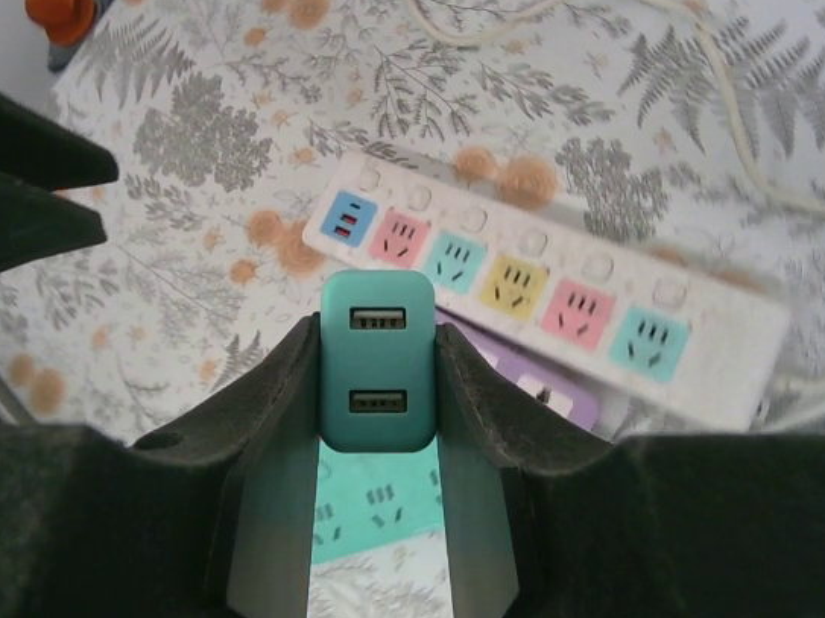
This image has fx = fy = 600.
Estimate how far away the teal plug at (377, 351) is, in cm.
13.2
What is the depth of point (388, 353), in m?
0.131
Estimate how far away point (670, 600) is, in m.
0.030
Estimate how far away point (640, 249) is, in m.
0.380
